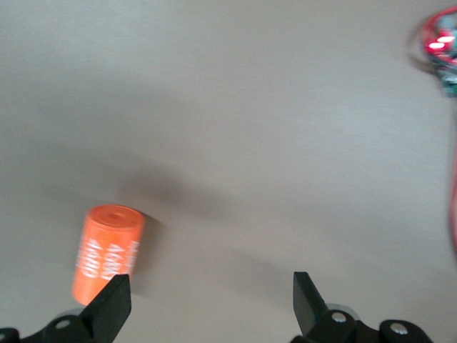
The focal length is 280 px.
Q: Based on this wrist cam shot, is the orange cylinder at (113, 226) left of where the TCP is now? (yes/no)
A: yes
Q: What vertical jog, in the gripper frame, puts the fingertips in line with the orange cylinder, in millimeters?
A: up: 13 mm
Q: What distance along the pointing axis separates the jaws from the orange cylinder, in millimeters?
A: 66 mm
